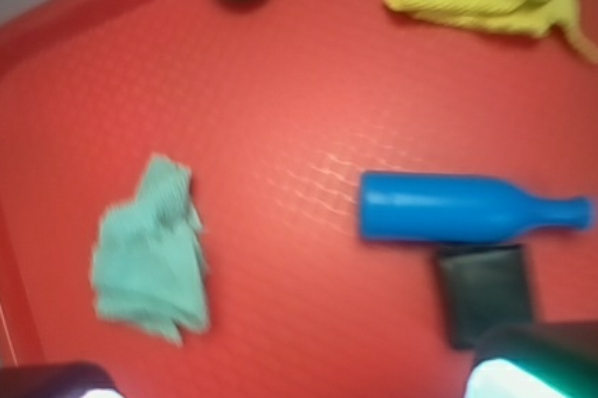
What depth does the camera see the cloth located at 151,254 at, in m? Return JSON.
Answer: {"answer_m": 0.233}
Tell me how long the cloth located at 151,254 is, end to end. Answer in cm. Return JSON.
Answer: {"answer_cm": 8.6}
